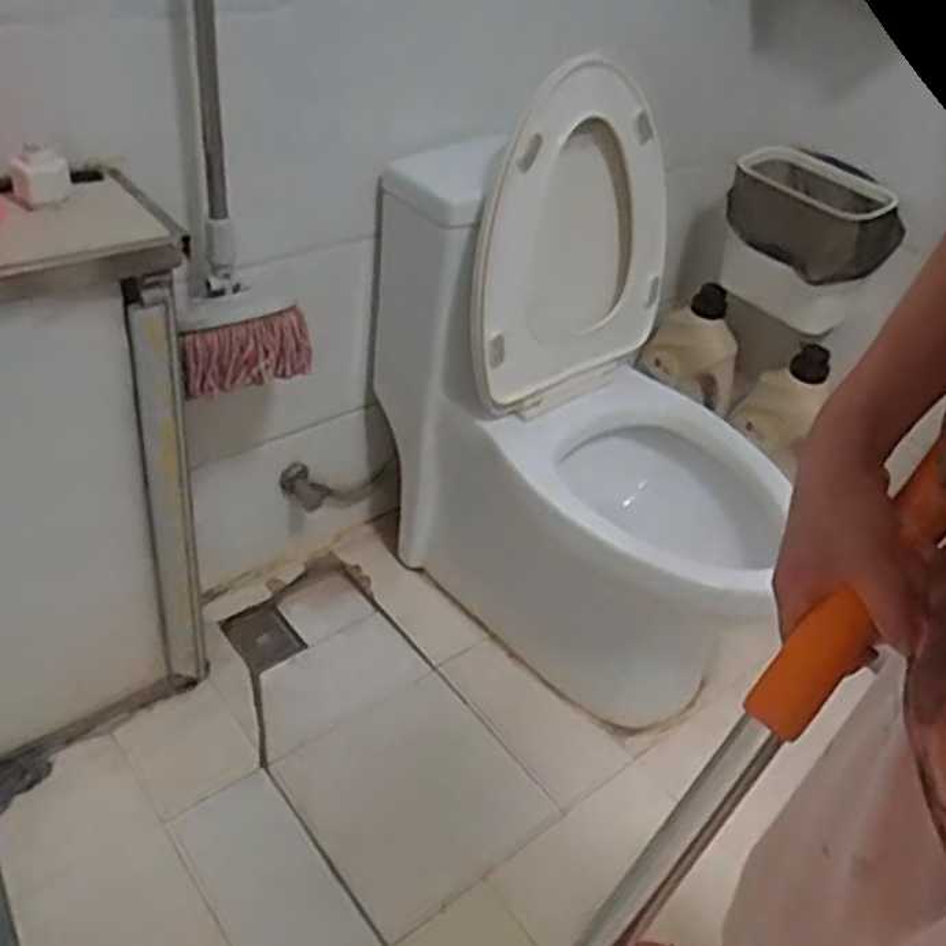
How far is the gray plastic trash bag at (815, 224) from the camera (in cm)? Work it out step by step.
Edge pixels: (736, 164), (886, 260)
True size ~ 28.0 cm
Apparent size = sqrt((886 - 736)**2 + (260 - 164)**2) = 178 px
Focal length ~ 890 px
Distance = focal length * true size / apparent size = 890 * 28.0 / 178 = 140.0 cm
